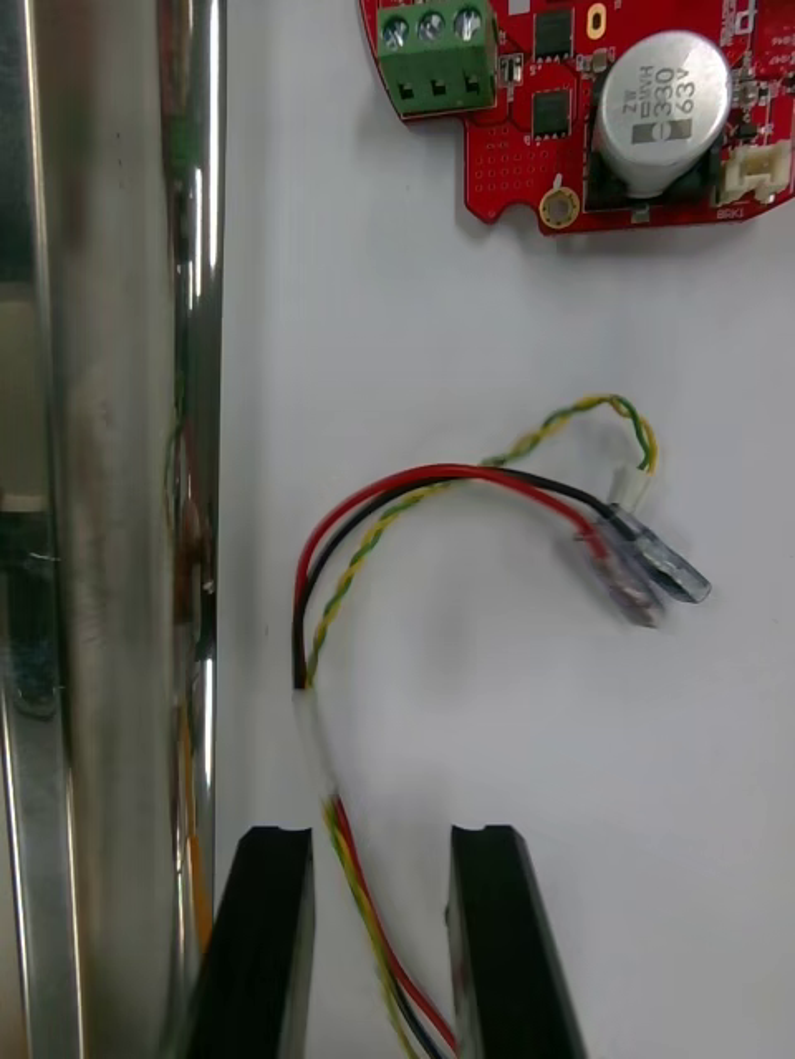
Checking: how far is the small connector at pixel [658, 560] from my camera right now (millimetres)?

116 mm

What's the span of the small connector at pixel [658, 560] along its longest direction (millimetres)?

20 mm

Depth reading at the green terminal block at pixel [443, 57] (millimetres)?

89 mm

